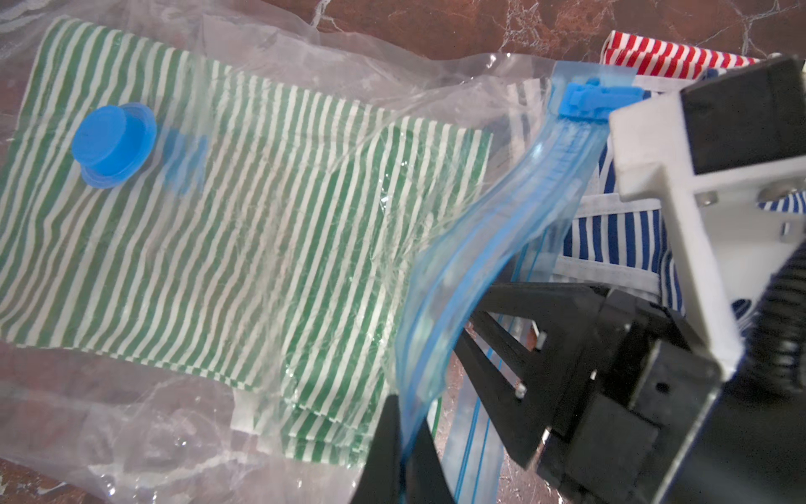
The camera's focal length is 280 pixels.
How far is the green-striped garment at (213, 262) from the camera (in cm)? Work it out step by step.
Physical size: about 19.1 cm
Endpoints: (179, 370), (271, 81)
Apparent size = sqrt((271 - 179)^2 + (370 - 81)^2) = 303 px
Distance from the camera = focal length * physical size / apparent size = 280 * 19.1 / 303 = 17.7 cm
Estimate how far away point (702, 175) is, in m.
0.09
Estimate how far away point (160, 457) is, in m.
0.18
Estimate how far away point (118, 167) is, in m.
0.17
